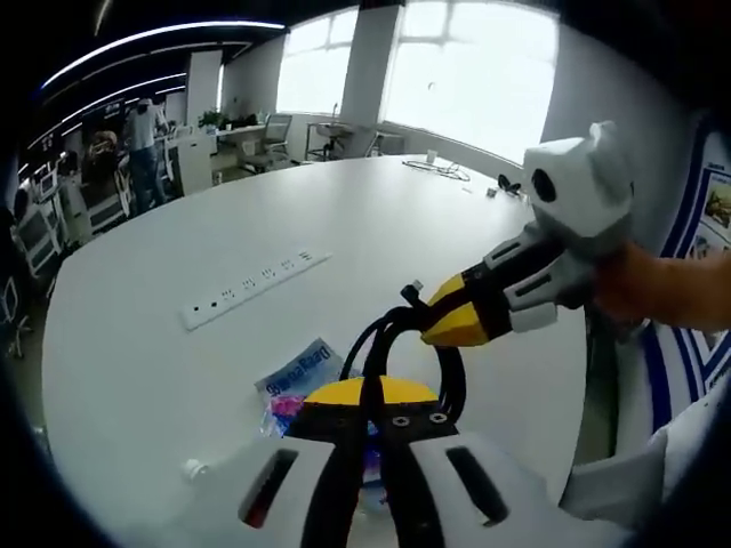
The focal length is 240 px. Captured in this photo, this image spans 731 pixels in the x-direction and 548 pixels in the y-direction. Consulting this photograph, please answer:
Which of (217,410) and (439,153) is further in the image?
(439,153)

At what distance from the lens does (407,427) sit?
0.065 metres

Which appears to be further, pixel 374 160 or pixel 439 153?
pixel 439 153

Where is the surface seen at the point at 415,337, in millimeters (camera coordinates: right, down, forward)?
(63, 98, 344)

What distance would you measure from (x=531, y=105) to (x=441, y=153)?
1086 mm

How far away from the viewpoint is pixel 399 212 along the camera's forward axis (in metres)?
0.695

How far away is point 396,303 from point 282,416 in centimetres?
25.4

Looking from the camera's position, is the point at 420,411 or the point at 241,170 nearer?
the point at 420,411

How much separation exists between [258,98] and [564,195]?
542.2 centimetres

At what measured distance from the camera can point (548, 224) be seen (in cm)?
13.8

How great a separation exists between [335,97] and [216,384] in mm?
3518

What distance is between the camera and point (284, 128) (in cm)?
241.6

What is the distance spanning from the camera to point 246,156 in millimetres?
2473

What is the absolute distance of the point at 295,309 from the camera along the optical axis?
351mm

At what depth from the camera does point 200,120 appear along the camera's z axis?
214.3 centimetres

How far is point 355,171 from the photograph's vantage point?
3.231 ft

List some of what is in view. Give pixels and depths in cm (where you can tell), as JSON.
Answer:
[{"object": "blue snack packet", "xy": [299, 368], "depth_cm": 25.5}, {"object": "coiled black cable", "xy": [455, 377]}, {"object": "white power strip", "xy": [244, 290], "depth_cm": 36.1}, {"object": "white table", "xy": [137, 365]}]

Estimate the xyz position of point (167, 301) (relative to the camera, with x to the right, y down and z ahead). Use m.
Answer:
(-0.355, 0.054, 0.301)
